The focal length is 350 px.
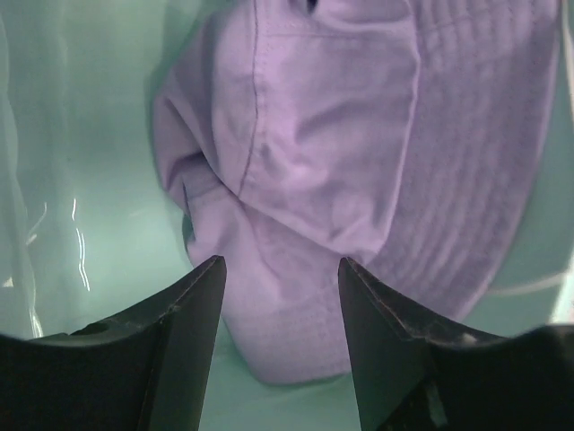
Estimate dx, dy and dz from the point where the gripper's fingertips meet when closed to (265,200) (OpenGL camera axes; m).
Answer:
(-0.009, 0.029, -0.040)

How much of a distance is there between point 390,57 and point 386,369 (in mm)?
131

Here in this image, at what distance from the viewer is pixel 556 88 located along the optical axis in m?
0.12

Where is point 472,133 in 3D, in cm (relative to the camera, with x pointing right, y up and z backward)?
(7.6, 3.6, -14.3)

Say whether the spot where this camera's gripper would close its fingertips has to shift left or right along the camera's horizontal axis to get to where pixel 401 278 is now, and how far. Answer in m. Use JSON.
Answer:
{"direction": "right", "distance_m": 0.064}

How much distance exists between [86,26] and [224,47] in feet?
0.22

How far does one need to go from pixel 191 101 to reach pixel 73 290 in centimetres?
12.8

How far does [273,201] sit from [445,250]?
0.09 metres

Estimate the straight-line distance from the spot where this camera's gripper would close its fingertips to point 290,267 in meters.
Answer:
0.06

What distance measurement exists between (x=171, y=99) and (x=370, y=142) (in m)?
0.10

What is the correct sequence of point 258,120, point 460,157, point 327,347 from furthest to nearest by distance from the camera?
point 327,347 → point 258,120 → point 460,157

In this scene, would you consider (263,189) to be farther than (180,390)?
Yes

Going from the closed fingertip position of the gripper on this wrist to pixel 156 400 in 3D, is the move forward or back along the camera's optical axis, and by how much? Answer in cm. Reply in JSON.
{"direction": "back", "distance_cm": 7.6}

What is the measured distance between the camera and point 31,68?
0.16 metres

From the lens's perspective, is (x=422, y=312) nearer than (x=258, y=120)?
Yes

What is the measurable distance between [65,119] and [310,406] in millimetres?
215

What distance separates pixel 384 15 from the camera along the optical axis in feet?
0.48

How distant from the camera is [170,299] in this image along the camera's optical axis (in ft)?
0.31

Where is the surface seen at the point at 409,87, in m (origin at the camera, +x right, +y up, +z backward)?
(0.054, 0.059, -0.155)

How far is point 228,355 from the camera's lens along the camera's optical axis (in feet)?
0.78

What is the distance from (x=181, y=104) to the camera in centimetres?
17.6

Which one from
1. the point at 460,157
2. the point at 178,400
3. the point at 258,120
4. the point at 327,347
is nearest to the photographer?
the point at 178,400

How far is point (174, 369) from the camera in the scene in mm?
84

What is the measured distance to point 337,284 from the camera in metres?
0.21

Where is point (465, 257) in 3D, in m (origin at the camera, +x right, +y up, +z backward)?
(0.081, -0.017, -0.159)

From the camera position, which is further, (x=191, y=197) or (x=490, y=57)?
(x=191, y=197)

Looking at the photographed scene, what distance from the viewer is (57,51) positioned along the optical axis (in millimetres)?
162
